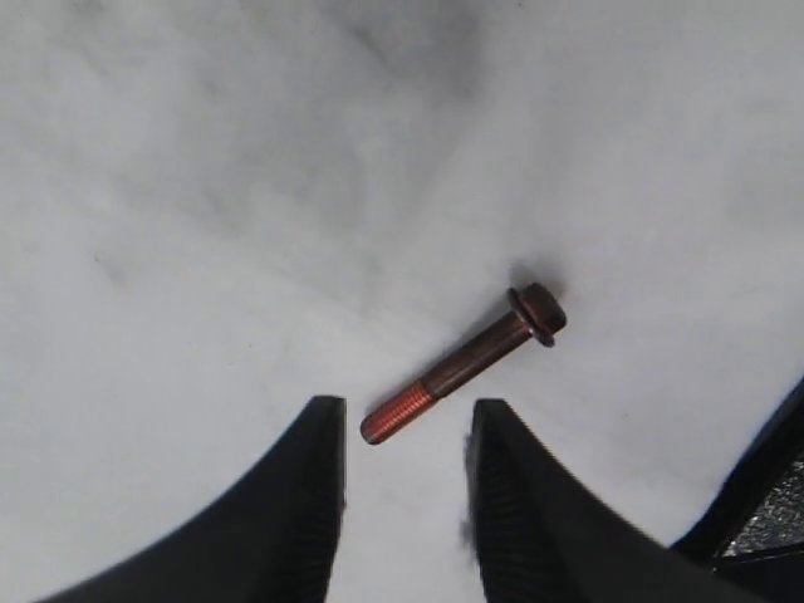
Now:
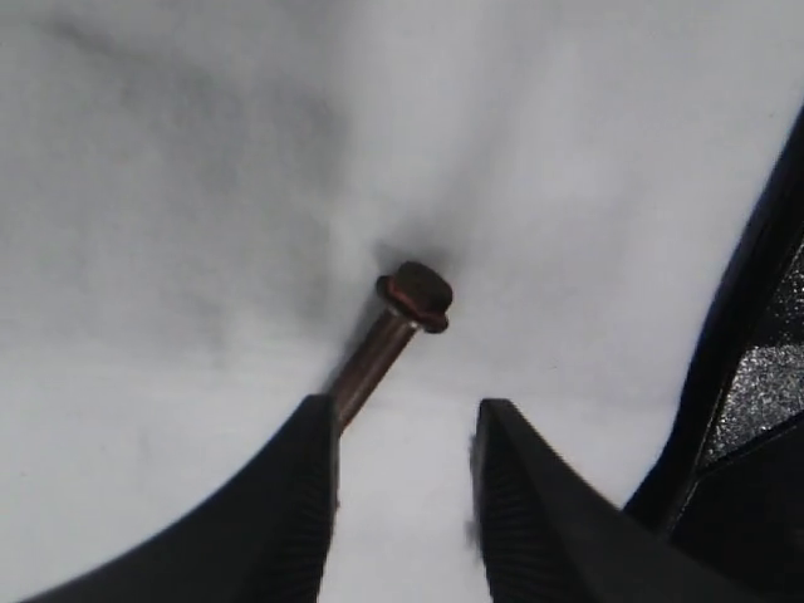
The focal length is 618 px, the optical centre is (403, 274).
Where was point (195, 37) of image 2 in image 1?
[454, 65]
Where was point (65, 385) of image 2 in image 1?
[248, 287]
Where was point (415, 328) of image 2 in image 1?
[531, 334]
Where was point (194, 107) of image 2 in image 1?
[432, 113]
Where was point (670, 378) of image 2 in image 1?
[717, 465]
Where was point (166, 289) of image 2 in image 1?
[352, 240]
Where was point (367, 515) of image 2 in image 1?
[422, 489]
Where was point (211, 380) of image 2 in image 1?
[352, 323]
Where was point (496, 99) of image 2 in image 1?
[654, 180]
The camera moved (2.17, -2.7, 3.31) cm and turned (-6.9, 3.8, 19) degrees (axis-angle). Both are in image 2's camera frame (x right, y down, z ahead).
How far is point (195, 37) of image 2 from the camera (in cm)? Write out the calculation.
In image 1: (454, 65)
Lens distortion: small
With the camera's turn undone = (454, 65) rotated by (6.9, -3.8, -19) degrees = (328, -19)
Disparity in x = 328 - 195 = 133 px
Pixels from centre = 328 - 403 = -75 px
Depth = (focal length * move right - pixels from centre * move ahead) / disparity = (618 * 2.17 - (-75) * 3.31) / 133 = (1341.06 - (-248.25)) / 133 = 1589.31 / 133 = 11.9 cm
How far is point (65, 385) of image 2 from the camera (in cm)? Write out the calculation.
In image 1: (248, 287)
Lens distortion: small
With the camera's turn undone = (248, 287) rotated by (6.9, -3.8, -19) degrees = (205, 271)
Disparity in x = 205 - 65 = 140 px
Pixels from centre = 205 - 403 = -198 px
Depth = (focal length * move right - pixels from centre * move ahead) / disparity = (618 * 2.17 - (-198) * 3.31) / 140 = (1341.06 - (-655.38)) / 140 = 1996.44 / 140 = 14.3 cm
